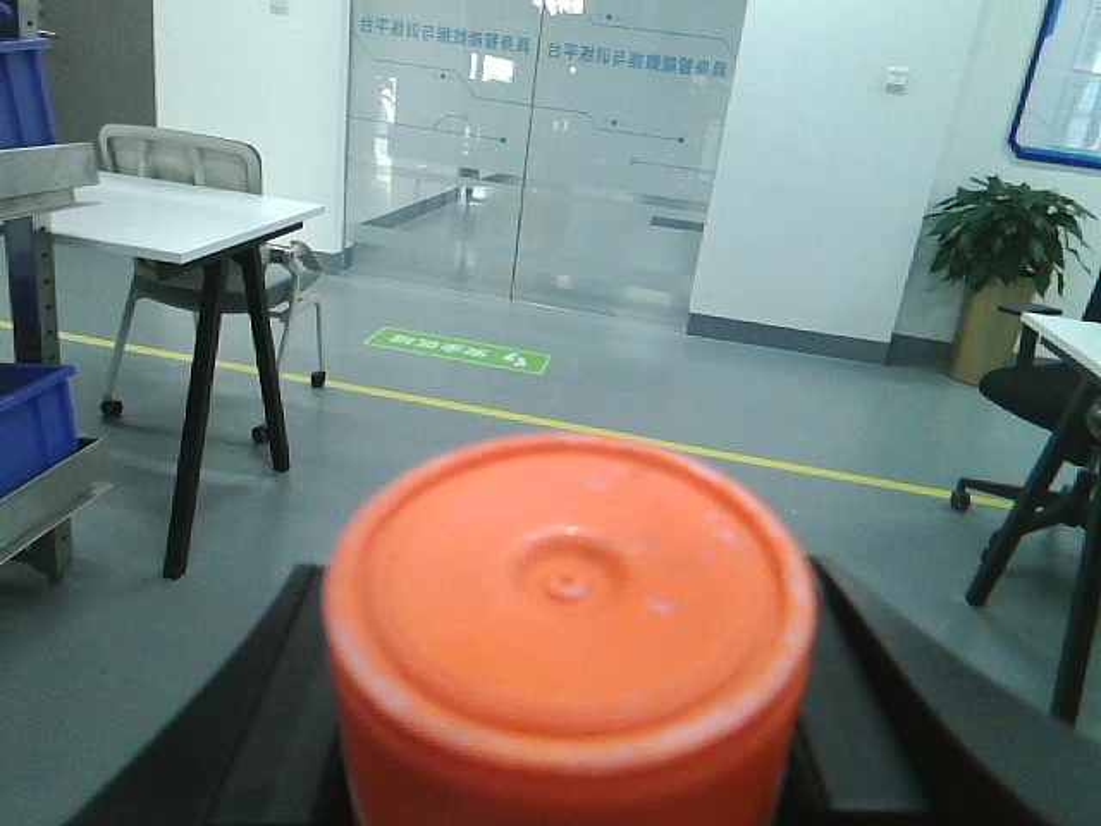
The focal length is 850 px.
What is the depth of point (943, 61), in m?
3.640
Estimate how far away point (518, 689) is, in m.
0.069
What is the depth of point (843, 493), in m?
2.684
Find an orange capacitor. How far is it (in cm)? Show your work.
Pixel: (568, 604)
Endpoints: (325, 629), (816, 629)
Size in the image = 816 - 325 = 491 px
Actual size ~ 4.3 cm
Distance = focal length * actual size / size in the image = 850 * 4.3 / 491 = 7.4 cm
